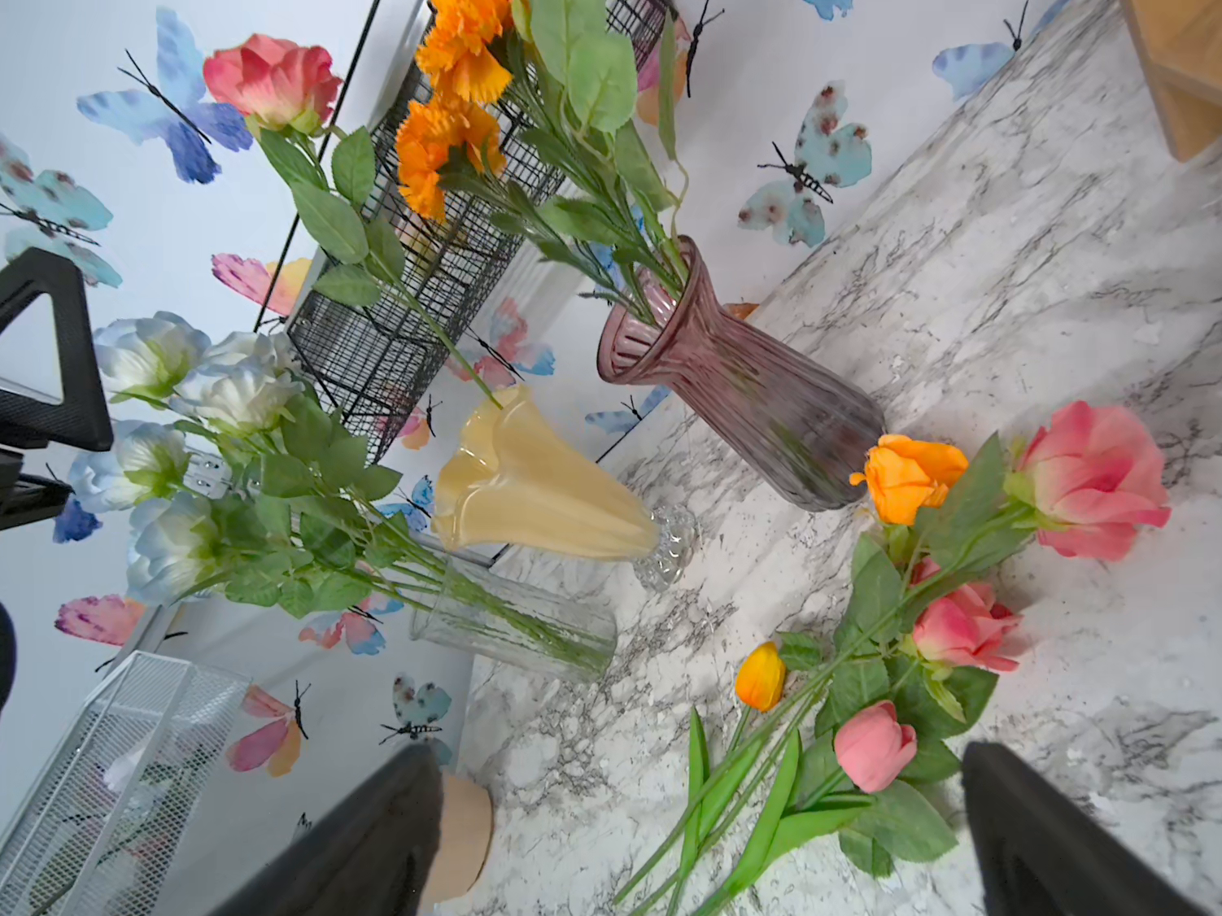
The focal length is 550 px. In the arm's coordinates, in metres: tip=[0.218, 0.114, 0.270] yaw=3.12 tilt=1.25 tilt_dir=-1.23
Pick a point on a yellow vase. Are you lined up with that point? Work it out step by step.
Yellow vase: at (535, 491)
Where the gripper would land if lowered straight down: (1131, 859)
Gap right in the picture ≈ -0.275 m
Gap up in the picture ≈ 0.230 m
Picture right, in the arm's axes = (cos(yaw), sin(yaw)) = (cos(3.12), sin(3.12)) = (-1.000, 0.022)
Picture up, in the arm's axes = (-sin(yaw), cos(yaw)) = (-0.022, -1.000)
Move = gap right · picture right + gap up · picture up = -0.275 · (-1.000, 0.022) + 0.230 · (-0.022, -1.000) = (0.270, -0.236) m
New position = tip + move = (0.218, 0.114) + (0.270, -0.236) = (0.488, -0.122) m
Distance to move = √(0.270² + (-0.236)²) = 0.359 m
Lined up (within 0.02 m)? 0.359 ≥ 0.02, so no
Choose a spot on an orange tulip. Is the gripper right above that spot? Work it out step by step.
Orange tulip: at (761, 673)
Where the gripper would land if lowered straight down: (1131, 859)
Gap right in the picture ≈ -0.182 m
Gap up in the picture ≈ 0.109 m
Picture right, in the arm's axes = (cos(yaw), sin(yaw)) = (cos(3.12), sin(3.12)) = (-1.000, 0.022)
Picture up, in the arm's axes = (-sin(yaw), cos(yaw)) = (-0.022, -1.000)
Move = gap right · picture right + gap up · picture up = -0.182 · (-1.000, 0.022) + 0.109 · (-0.022, -1.000) = (0.180, -0.113) m
New position = tip + move = (0.218, 0.114) + (0.180, -0.113) = (0.398, 0.001) m
Distance to move = √(0.180² + (-0.113)²) = 0.213 m
Lined up (within 0.02 m)? 0.213 ≥ 0.02, so no
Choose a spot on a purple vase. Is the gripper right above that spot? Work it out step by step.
Purple vase: at (748, 408)
Where the gripper would land if lowered straight down: (1131, 859)
Gap right in the picture ≈ -0.098 m
Gap up in the picture ≈ 0.236 m
Picture right, in the arm's axes = (cos(yaw), sin(yaw)) = (cos(3.12), sin(3.12)) = (-1.000, 0.022)
Picture up, in the arm's axes = (-sin(yaw), cos(yaw)) = (-0.022, -1.000)
Move = gap right · picture right + gap up · picture up = -0.098 · (-1.000, 0.022) + 0.236 · (-0.022, -1.000) = (0.093, -0.238) m
New position = tip + move = (0.218, 0.114) + (0.093, -0.238) = (0.311, -0.124) m
Distance to move = √(0.093² + (-0.238)²) = 0.256 m
Lined up (within 0.02 m)? 0.256 ≥ 0.02, so no
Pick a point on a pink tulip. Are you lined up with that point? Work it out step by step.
Pink tulip: at (875, 745)
Where the gripper would land if lowered straight down: (1131, 859)
Gap right in the picture ≈ -0.094 m
Gap up in the picture ≈ 0.051 m
Picture right, in the arm's axes = (cos(yaw), sin(yaw)) = (cos(3.12), sin(3.12)) = (-1.000, 0.022)
Picture up, in the arm's axes = (-sin(yaw), cos(yaw)) = (-0.022, -1.000)
Move = gap right · picture right + gap up · picture up = -0.094 · (-1.000, 0.022) + 0.051 · (-0.022, -1.000) = (0.093, -0.053) m
New position = tip + move = (0.218, 0.114) + (0.093, -0.053) = (0.311, 0.061) m
Distance to move = √(0.093² + (-0.053)²) = 0.107 m
Lined up (within 0.02 m)? 0.107 ≥ 0.02, so no
